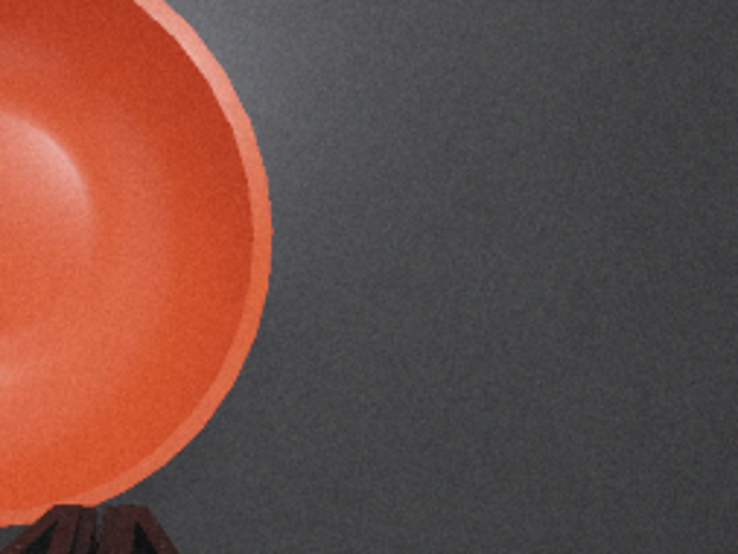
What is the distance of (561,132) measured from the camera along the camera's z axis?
0.176 meters

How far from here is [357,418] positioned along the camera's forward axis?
0.587 ft

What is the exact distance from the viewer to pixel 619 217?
0.605 ft

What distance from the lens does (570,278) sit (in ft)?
0.605

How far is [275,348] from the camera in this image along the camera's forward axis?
17.1 cm

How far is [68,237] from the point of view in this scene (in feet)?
0.497

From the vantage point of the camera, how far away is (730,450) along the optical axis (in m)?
0.209

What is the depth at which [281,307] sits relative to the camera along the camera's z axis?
0.169 meters

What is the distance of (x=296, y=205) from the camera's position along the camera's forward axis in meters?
0.165
